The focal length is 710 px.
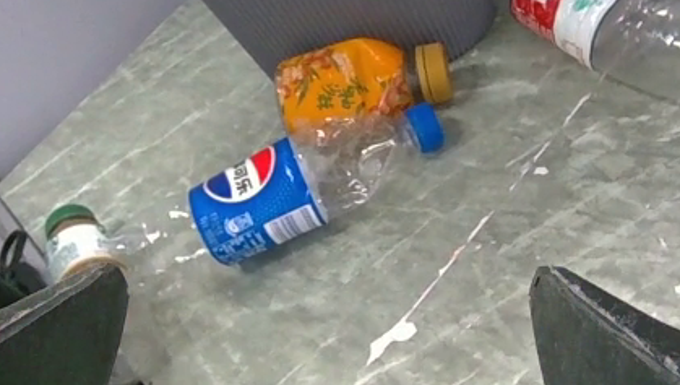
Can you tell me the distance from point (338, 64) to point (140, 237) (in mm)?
200

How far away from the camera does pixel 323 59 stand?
480 mm

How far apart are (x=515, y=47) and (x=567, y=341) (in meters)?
0.400

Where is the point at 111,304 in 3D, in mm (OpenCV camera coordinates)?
(-46, 23, 143)

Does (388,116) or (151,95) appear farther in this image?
(151,95)

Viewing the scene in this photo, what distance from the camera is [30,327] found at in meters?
0.108

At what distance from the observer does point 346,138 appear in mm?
463

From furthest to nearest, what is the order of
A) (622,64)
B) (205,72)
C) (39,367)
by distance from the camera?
(205,72) → (622,64) → (39,367)

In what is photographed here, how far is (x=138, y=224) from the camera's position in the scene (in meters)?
0.548

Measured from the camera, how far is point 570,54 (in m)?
0.431

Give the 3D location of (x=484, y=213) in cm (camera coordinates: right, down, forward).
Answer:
(8.6, 1.3, 41.9)

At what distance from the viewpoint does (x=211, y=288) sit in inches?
19.24

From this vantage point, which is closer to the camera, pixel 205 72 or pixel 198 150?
pixel 198 150

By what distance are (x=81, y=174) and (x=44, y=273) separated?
0.364ft

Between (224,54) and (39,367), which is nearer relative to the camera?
(39,367)

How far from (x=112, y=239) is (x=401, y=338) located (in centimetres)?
25.2

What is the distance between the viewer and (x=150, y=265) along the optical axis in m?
0.504

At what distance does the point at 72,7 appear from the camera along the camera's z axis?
28.96 inches

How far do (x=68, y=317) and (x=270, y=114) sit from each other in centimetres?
46.7

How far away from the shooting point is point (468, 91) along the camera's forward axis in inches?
19.25

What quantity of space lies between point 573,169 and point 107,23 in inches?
21.69

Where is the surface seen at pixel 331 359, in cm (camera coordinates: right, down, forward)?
(-0.5, 9.7, 40.7)

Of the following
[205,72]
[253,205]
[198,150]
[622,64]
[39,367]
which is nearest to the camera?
[39,367]
